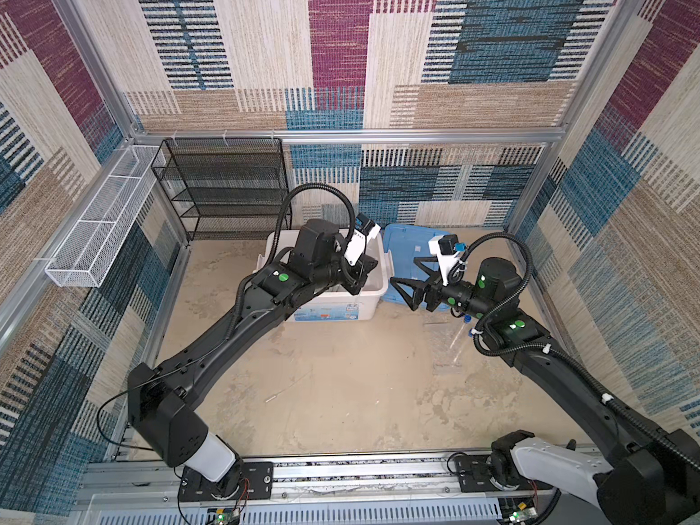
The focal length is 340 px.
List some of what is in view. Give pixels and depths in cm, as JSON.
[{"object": "clear glass stirring rod", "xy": [274, 397], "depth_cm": 86.1}, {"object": "black wire shelf rack", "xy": [215, 186], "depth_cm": 111.7}]
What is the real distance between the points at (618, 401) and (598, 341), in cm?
52.2
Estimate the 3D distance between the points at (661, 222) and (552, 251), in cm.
37.0
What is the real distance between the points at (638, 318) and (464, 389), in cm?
41.3
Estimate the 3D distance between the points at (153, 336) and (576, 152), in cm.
132.6
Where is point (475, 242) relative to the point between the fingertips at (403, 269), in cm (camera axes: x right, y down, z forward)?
10.7, -5.0, -12.1
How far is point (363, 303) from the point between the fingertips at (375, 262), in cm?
20.4
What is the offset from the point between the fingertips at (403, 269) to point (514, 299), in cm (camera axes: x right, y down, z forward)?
15.7, 5.0, -15.9
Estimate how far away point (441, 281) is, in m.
0.653
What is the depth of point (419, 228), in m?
1.265
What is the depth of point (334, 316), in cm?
97.0
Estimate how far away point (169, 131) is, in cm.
95.5
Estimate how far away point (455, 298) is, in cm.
65.0
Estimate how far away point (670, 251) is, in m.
0.678
